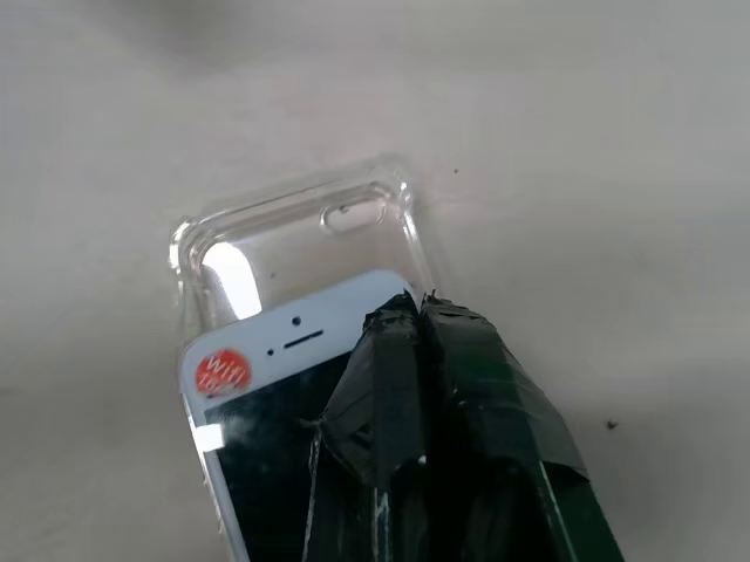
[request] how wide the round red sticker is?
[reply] About 0.5in
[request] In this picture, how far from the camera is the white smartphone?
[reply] About 3.7in
